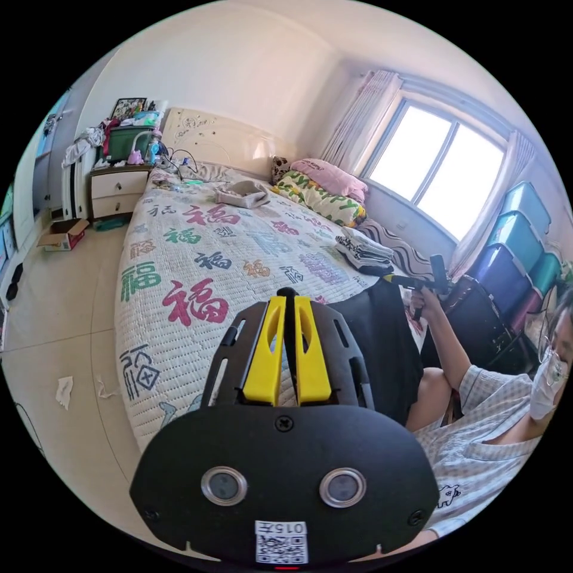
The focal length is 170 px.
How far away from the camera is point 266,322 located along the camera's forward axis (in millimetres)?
96

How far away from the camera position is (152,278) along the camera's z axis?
27.2 centimetres

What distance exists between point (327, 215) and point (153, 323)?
1501mm

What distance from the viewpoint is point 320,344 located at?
81 millimetres

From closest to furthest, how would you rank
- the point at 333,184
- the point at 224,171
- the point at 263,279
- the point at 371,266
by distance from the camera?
the point at 263,279, the point at 371,266, the point at 224,171, the point at 333,184

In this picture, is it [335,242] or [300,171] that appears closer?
[335,242]

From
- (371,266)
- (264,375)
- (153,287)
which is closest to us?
(264,375)

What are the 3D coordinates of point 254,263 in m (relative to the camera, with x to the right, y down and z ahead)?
(-0.090, -0.074, 0.428)

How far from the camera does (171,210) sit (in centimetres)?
50.4

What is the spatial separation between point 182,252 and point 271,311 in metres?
0.38

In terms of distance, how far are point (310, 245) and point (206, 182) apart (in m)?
0.91

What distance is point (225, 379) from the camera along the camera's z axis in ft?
0.21

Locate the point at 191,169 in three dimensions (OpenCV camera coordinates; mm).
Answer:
(-718, -905, 913)

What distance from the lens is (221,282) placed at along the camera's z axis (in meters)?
0.34

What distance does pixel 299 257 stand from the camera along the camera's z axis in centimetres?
56.0

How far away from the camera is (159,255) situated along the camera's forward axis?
32.5cm

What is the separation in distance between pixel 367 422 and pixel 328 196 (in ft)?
5.63

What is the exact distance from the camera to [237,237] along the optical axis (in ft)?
1.63

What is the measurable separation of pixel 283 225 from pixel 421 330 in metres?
0.80

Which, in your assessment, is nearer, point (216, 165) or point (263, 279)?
point (263, 279)

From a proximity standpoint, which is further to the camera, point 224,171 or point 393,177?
point 393,177

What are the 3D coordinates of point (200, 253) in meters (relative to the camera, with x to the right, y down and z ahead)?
(-0.225, -0.096, 0.383)

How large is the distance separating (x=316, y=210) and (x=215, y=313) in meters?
1.44
